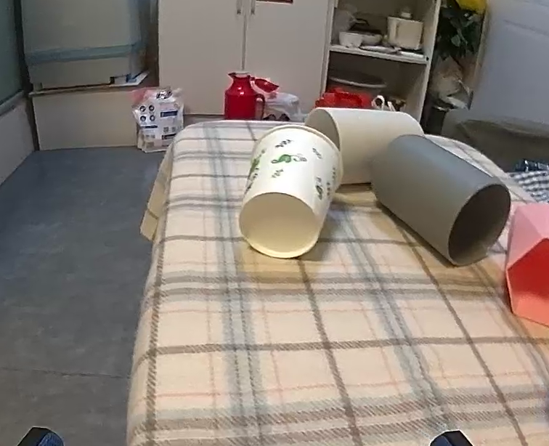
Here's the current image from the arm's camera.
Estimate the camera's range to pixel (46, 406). 72.1 centimetres
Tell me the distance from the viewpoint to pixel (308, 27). 175.9 centimetres
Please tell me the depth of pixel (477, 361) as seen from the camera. 23.5 centimetres
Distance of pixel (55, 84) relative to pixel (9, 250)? 89.0 centimetres
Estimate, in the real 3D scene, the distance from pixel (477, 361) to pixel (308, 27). 177.5 centimetres
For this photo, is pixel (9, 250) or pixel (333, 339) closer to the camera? pixel (333, 339)
